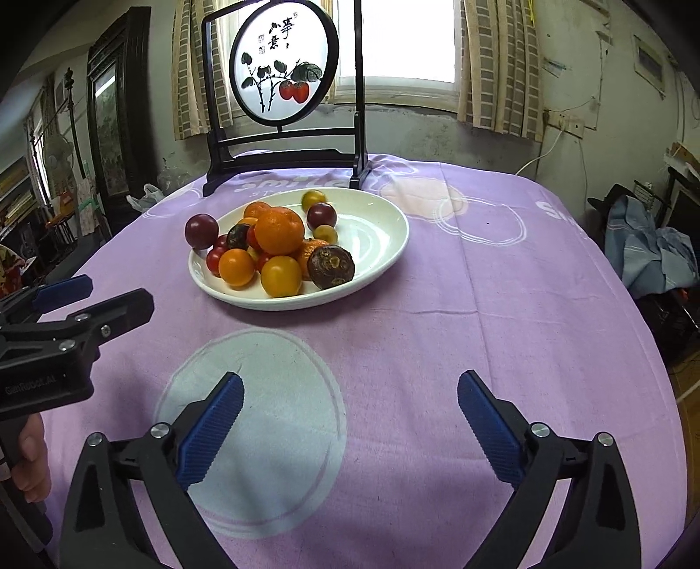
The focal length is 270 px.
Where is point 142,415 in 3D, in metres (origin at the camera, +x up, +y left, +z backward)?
(-0.097, 0.172, -0.156)

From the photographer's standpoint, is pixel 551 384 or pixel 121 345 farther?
pixel 121 345

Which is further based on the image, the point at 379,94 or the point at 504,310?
the point at 379,94

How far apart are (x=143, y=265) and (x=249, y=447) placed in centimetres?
32.2

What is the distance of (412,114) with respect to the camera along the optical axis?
876 mm

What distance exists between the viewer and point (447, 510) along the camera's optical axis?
0.378ft

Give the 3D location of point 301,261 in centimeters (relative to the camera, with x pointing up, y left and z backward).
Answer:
(3.3, 4.5, -24.1)

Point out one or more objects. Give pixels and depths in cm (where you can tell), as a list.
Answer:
- white plate [376, 237]: 31.7 cm
- black-framed round painted screen [285, 66]
- dark red plum [201, 231]: 25.8 cm

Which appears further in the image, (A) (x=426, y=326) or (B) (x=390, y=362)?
(A) (x=426, y=326)

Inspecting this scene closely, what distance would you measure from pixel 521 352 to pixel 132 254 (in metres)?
0.539

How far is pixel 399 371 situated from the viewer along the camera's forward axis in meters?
0.194

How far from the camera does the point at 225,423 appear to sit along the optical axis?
0.089 metres

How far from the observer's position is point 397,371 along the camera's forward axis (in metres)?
0.194

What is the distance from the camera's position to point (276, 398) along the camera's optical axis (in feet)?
0.590

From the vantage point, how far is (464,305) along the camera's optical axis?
24.1cm

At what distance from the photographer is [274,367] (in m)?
0.199

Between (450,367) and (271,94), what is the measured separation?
0.566 meters

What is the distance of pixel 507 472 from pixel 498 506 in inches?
3.86
